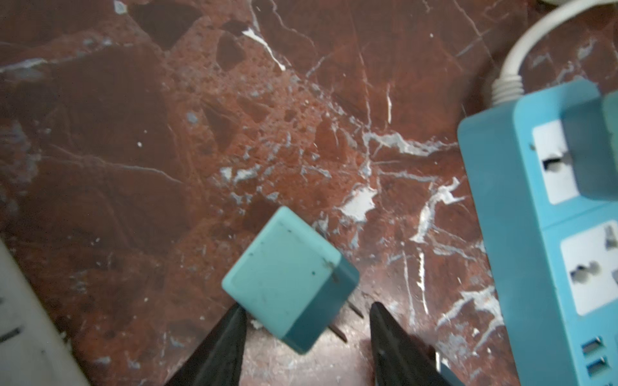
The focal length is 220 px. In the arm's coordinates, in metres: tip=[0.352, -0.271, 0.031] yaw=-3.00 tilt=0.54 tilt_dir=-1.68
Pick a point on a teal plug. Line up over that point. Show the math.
Teal plug: at (289, 277)
Where the gripper would land: (308, 314)
Error right in the image ≈ -0.009 m
Error up in the image ≈ 0.017 m
Image right, in the arm's axes = (cos(yaw), sin(yaw)) = (cos(-3.00), sin(-3.00)) = (-0.990, -0.141)
Image up, in the arm's axes = (-sin(yaw), cos(yaw)) = (0.141, -0.990)
Move = error right × image right + error up × image up = -0.009 × (-0.990, -0.141) + 0.017 × (0.141, -0.990) = (0.011, -0.016) m
Goal = tip + move = (0.352, -0.271) + (0.011, -0.016) = (0.363, -0.287) m
Distance to move = √(0.011² + (-0.016)²) = 0.019 m
Lined up to begin with (within 0.02 m)? 0.019 < 0.02, so yes
